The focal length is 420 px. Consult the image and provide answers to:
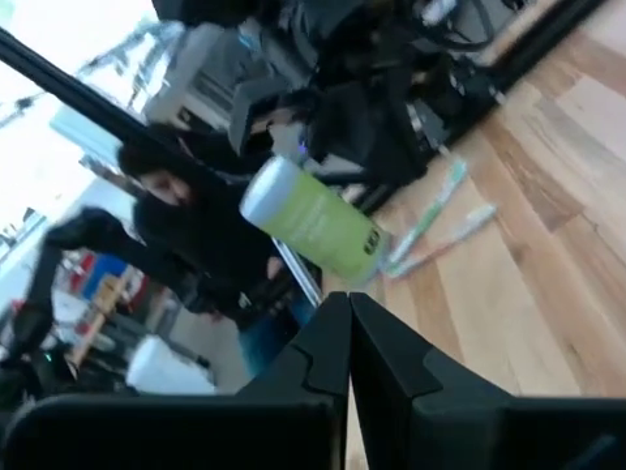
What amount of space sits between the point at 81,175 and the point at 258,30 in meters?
5.583

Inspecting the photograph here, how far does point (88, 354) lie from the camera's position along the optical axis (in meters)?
3.319

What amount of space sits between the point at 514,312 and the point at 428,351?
38.2 cm

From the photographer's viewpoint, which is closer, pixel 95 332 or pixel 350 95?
pixel 350 95

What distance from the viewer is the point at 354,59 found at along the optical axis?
290mm

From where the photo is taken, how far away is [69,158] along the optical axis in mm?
5035

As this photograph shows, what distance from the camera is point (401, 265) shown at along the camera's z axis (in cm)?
60.5

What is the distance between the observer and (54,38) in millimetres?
3755

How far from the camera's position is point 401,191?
728mm

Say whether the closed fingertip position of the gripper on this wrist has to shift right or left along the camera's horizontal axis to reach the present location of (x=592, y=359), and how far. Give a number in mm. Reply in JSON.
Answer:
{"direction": "right", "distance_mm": 207}

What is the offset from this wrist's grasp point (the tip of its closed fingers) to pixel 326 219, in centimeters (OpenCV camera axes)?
(1.0, -4.0, 49.6)

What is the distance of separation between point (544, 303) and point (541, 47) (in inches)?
15.98

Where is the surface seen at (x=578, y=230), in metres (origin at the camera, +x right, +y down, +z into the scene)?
(0.250, -0.004, 0.400)

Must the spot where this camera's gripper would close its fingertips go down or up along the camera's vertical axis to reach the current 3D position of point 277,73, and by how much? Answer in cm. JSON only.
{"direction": "up", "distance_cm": 13.1}

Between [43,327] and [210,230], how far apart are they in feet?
1.132

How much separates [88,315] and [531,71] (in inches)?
138.30

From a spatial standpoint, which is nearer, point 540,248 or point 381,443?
point 381,443

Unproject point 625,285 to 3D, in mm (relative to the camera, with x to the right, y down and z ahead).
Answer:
(248, 40, 337)

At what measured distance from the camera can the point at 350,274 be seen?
646mm

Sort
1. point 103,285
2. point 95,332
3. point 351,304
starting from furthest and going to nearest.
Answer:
point 103,285 → point 95,332 → point 351,304

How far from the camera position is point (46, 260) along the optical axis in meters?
0.752

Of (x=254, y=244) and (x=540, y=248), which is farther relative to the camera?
(x=254, y=244)

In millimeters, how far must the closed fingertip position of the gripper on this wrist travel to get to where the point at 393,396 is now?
43

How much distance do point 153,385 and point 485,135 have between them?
3009 millimetres

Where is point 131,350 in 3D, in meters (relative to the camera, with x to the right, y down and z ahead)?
(-1.496, 0.949, 3.445)

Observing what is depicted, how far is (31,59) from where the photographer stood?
24.80 inches

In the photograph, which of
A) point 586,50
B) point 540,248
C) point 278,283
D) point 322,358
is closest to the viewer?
point 322,358
